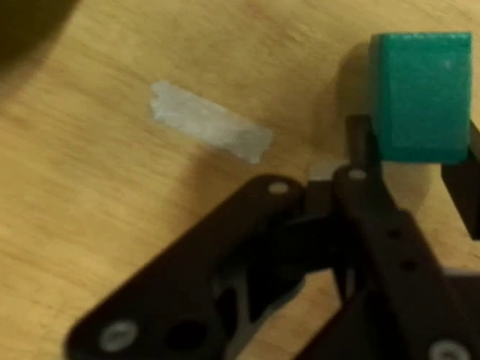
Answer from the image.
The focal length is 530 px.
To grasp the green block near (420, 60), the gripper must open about 26 millimetres.
